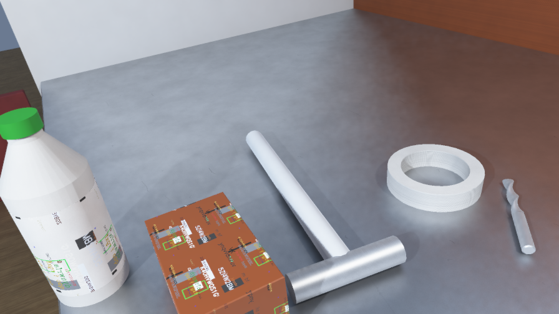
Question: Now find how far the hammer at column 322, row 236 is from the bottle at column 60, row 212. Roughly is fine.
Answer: Estimated: 9 in.

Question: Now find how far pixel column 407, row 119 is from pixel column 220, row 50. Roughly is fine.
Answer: Estimated: 23 in.

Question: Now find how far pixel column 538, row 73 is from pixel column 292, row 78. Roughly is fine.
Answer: Estimated: 18 in.

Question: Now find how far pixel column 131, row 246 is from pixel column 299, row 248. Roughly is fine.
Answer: Estimated: 7 in.

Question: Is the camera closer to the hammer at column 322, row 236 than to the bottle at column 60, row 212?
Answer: no

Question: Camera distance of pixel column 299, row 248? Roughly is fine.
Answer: Close to 17 in.

